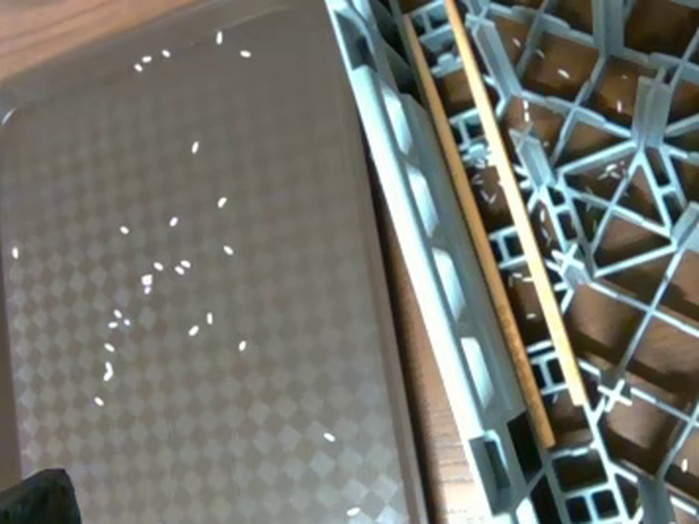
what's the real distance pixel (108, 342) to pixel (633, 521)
33.2 centimeters
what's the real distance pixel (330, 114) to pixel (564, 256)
16.5 centimeters
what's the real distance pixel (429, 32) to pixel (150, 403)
28.1 centimeters
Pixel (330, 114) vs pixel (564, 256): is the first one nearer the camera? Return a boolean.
False
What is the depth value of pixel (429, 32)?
34.7 centimeters
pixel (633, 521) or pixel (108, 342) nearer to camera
Pixel (633, 521)
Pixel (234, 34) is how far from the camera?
41.9 centimeters
